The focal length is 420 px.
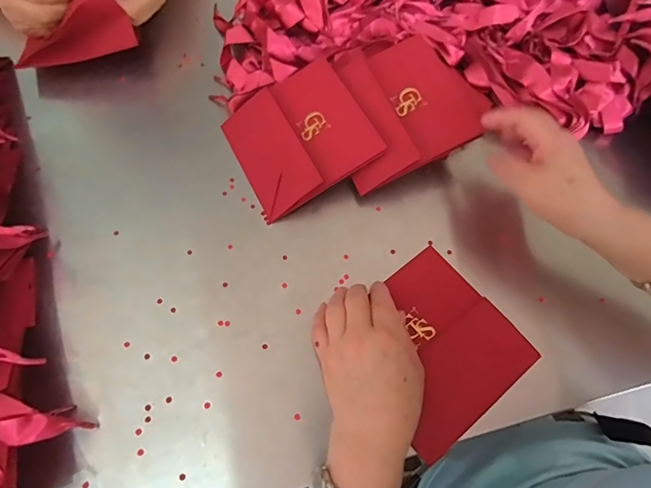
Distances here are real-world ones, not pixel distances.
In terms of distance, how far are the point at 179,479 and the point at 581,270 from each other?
440mm

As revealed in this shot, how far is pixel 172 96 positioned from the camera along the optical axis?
0.50 m

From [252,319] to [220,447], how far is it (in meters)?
0.11

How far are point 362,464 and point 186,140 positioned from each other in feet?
1.23

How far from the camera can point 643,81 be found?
0.47m

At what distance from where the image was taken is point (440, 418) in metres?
0.36

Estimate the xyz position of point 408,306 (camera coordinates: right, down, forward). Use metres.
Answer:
(0.078, 0.059, 0.394)

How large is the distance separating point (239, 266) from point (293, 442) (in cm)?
16.8

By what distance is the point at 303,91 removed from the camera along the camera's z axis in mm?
457

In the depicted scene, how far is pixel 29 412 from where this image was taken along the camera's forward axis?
0.31 meters

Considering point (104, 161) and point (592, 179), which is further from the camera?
point (104, 161)

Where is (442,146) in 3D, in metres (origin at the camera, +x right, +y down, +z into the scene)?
(0.119, -0.099, 0.424)

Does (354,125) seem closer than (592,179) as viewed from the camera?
No

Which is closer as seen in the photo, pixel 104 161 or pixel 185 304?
pixel 185 304

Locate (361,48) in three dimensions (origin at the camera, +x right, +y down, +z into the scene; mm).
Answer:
(42, -227, 484)

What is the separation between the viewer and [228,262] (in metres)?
0.41

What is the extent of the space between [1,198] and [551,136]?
0.52 m

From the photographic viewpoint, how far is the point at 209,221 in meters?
0.43

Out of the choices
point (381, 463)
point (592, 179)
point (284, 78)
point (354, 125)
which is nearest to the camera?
point (381, 463)

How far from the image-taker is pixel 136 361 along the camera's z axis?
371mm

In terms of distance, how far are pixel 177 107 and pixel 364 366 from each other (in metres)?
0.37

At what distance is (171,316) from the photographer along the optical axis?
389 millimetres

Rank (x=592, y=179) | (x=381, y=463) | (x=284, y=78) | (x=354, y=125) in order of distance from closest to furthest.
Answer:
(x=381, y=463) → (x=592, y=179) → (x=354, y=125) → (x=284, y=78)
